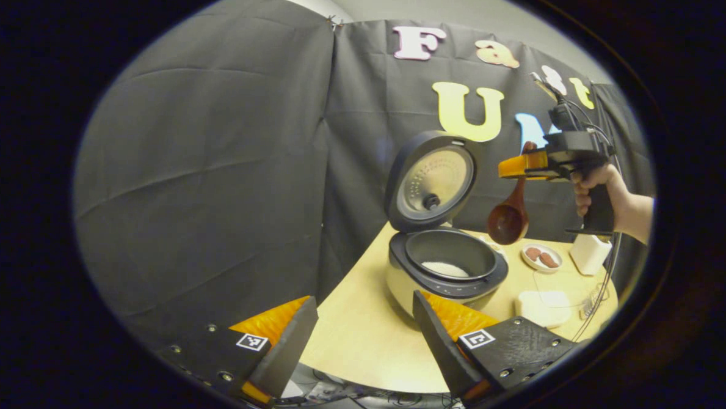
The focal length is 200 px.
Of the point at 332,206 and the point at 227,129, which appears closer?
the point at 227,129

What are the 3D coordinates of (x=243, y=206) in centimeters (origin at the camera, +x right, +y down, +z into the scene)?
(-43.4, 0.8, 61.6)

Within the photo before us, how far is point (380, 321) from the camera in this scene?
14.98 inches

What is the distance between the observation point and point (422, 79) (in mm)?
745

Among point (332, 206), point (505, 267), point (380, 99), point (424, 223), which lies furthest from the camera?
point (332, 206)

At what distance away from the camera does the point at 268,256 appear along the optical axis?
0.727 m

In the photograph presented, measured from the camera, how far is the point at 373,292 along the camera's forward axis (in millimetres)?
481

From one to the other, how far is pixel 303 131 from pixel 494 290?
934 mm

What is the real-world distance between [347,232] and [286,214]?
442 millimetres

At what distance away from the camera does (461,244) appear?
477mm

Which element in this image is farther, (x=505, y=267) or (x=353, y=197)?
(x=353, y=197)

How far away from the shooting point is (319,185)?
3.124 ft

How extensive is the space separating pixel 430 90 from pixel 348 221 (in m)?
0.915

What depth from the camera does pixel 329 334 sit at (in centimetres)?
33.2

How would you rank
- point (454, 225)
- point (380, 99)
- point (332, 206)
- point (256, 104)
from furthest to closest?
point (332, 206)
point (454, 225)
point (380, 99)
point (256, 104)

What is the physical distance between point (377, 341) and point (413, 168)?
16.84 inches

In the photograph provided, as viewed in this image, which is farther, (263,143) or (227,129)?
(263,143)

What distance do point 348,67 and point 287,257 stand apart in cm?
114.3

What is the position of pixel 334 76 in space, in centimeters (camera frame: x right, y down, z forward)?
(-15.6, -79.3, 83.8)

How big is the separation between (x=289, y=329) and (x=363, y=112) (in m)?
1.001

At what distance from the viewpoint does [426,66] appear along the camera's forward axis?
71.1 centimetres

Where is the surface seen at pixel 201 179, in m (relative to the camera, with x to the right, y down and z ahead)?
(-0.513, -0.089, 0.454)

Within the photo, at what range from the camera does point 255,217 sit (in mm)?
664
